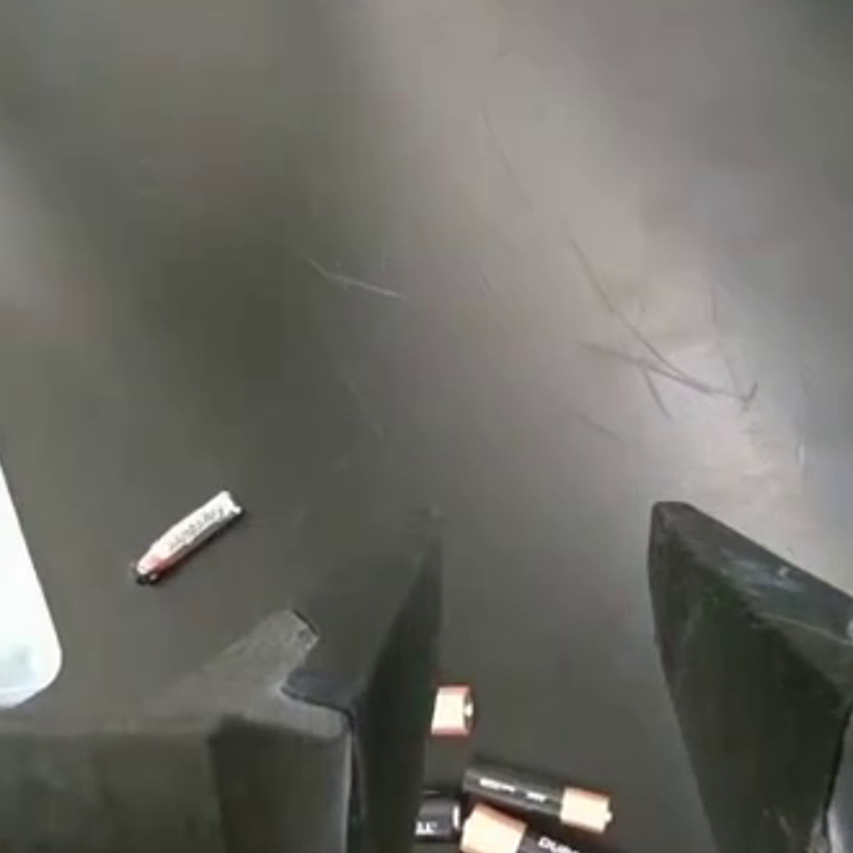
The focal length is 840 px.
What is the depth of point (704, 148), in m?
0.307
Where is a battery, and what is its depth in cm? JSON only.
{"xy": [520, 792], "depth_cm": 25.0}
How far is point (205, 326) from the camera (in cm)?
32.9
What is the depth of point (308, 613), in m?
0.074
